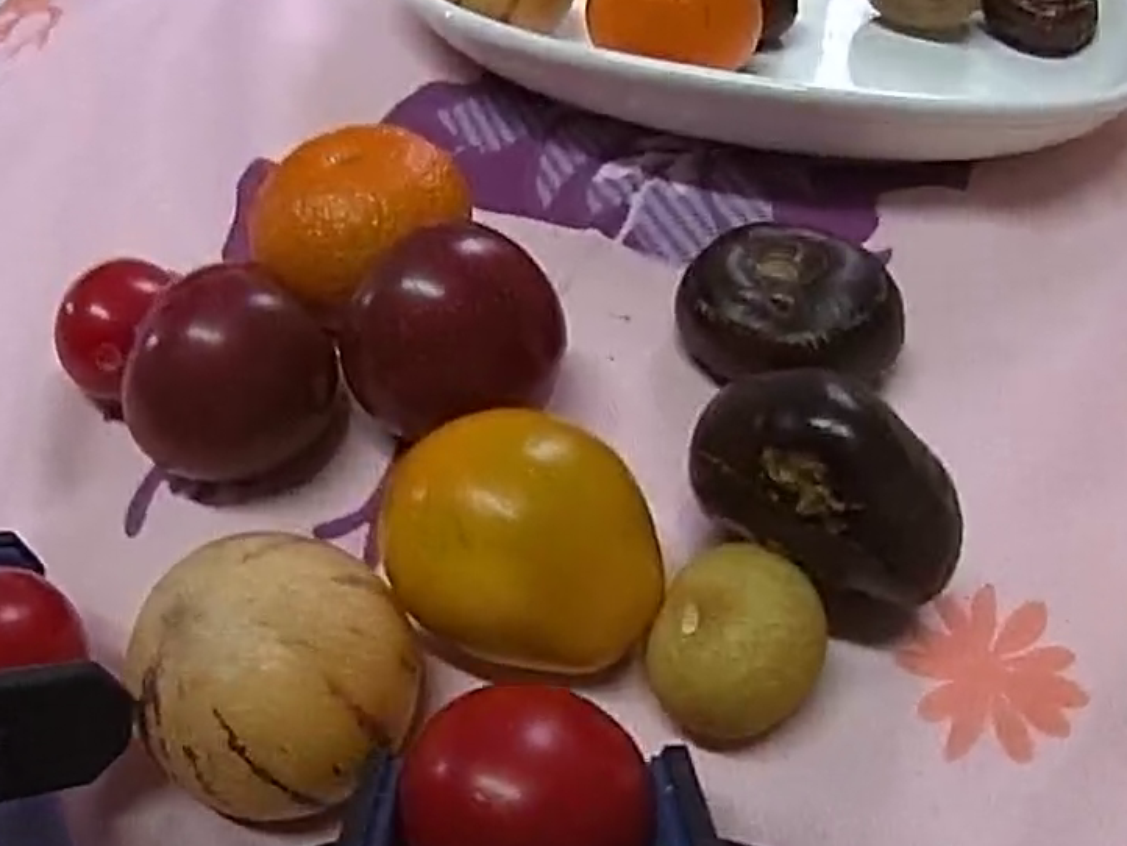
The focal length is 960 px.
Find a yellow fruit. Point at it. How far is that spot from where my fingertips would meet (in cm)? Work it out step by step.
Where the fingertips would meet: at (541, 799), depth ≈ 12.9 cm
Yellow fruit: at (514, 525), depth ≈ 12.9 cm
Ahead = object depth - fingertip depth = 12.9 - 12.9 = 0.0 cm
Right of the fingertips ≈ -0.4 cm
Down from the fingertips ≈ -3.8 cm
Straight-line distance = √(ahead² + right² + down²) = √(0.0² + (-0.4)² + (-3.8)²) = 3.8 cm
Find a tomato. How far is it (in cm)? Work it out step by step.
Pixel: (523, 793)
Edge pixels: (400, 806), (651, 806)
Size in pixels = 651 - 400 = 251 px
Actual size ≈ 3.0 cm
Depth = focal length × actual size / size in pixels = 960 × 3.0 / 251 = 11.5 cm
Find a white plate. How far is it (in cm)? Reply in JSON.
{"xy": [1052, 102], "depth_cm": 18.7}
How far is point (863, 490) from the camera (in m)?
0.122
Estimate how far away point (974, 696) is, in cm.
14.0
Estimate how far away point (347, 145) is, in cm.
18.1
